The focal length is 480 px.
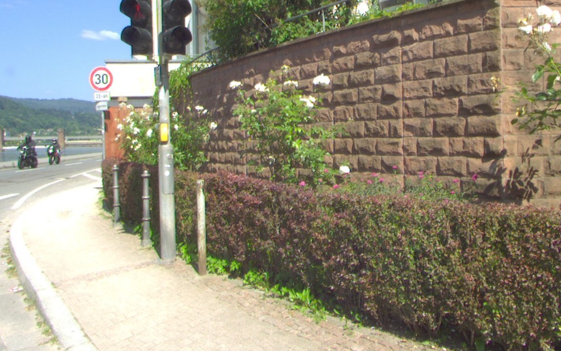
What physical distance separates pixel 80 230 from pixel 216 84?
9.87 ft

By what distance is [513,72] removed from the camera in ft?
13.0

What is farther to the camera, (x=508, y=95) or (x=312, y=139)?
(x=312, y=139)

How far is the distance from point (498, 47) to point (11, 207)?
34.0 feet

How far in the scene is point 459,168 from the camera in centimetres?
437

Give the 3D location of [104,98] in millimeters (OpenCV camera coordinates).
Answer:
(-4365, -1862, 12000)

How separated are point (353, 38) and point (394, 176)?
1.56 m

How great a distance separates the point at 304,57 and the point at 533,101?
306 centimetres

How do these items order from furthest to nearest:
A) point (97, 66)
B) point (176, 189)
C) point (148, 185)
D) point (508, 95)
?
point (97, 66), point (148, 185), point (176, 189), point (508, 95)

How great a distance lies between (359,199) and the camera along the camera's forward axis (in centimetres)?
411

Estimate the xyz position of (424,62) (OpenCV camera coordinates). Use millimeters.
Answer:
(1408, -1066, 4563)

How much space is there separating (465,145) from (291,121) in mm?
1700

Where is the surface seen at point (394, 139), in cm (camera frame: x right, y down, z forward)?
(119, -36, 491)

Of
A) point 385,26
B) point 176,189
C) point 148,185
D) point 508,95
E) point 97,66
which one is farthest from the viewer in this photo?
point 97,66

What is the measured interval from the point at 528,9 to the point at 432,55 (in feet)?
2.93

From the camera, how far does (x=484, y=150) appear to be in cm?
416

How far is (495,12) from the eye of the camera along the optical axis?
13.1ft

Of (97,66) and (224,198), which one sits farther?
(97,66)

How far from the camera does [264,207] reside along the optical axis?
416cm

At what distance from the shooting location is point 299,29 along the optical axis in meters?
6.35

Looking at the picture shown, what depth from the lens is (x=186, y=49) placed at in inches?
203

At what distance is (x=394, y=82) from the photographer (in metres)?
4.82

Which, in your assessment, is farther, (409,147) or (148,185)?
(148,185)
